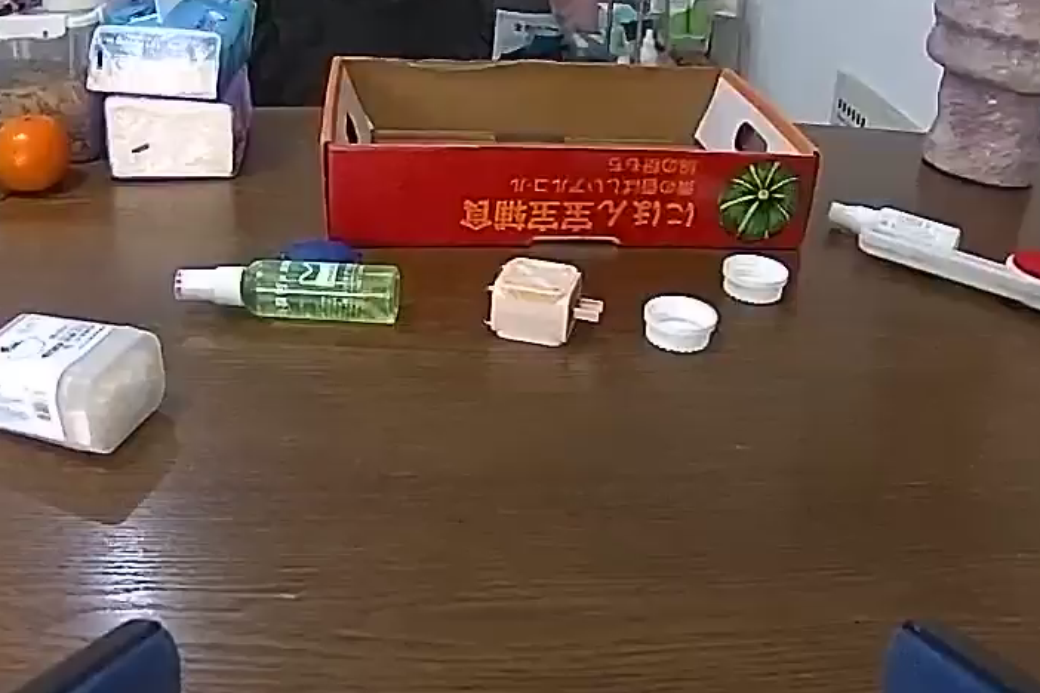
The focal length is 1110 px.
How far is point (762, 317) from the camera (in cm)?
66.2
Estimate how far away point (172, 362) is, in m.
0.572
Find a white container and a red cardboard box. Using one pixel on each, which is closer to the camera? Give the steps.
White container: at (64, 382), depth ≈ 47.3 cm
Red cardboard box: at (572, 178), depth ≈ 70.7 cm
Compare the depths: 47.3 < 70.7
Closer: white container
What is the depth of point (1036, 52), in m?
0.852
